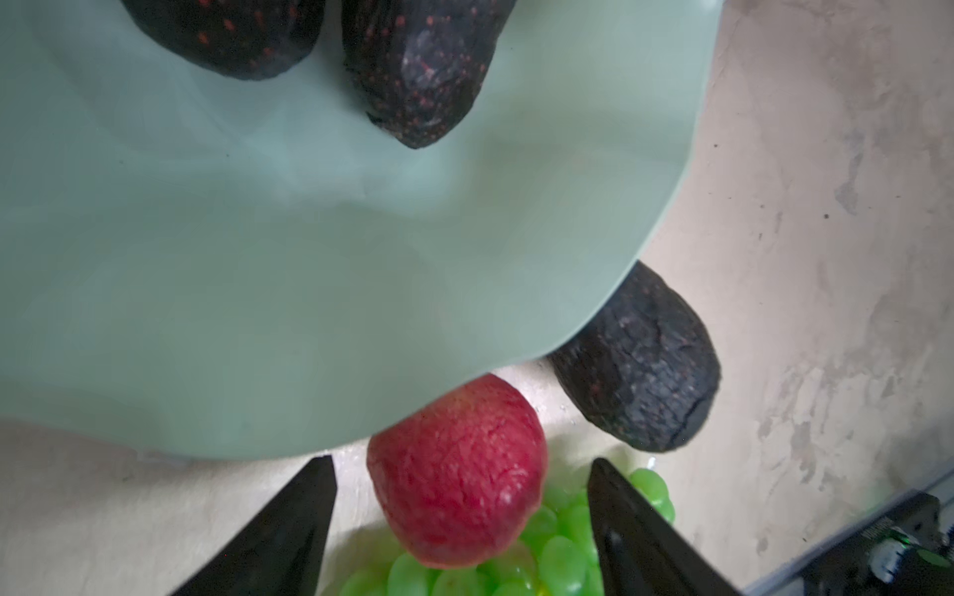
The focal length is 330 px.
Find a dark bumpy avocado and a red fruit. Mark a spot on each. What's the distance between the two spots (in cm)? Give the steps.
Dark bumpy avocado: pixel (637, 367), depth ≈ 11.3 cm
Red fruit: pixel (458, 462), depth ≈ 9.7 cm
Offset in the image plane ≈ 6.5 cm
Depth offset = 11.3 - 9.7 = 1.6 cm
Straight-line distance = √(offset in the image plane² + depth offset²) = √(6.5² + 1.6²) = 6.7 cm
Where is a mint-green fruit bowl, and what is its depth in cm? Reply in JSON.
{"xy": [263, 276], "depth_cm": 9.2}
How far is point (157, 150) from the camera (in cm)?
9.8
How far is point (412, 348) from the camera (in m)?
0.084
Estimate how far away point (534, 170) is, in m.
0.125
